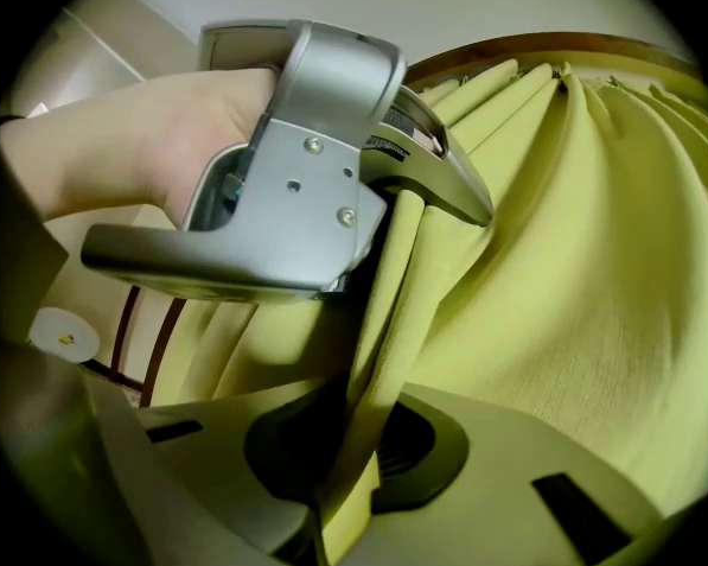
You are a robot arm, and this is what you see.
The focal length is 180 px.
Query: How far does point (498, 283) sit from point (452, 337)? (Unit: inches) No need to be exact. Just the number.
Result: 2
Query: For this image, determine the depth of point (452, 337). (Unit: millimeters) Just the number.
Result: 118
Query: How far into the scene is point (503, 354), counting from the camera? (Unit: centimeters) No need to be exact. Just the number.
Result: 11
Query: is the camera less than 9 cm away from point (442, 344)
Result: no
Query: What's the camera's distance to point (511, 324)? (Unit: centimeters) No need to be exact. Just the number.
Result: 12
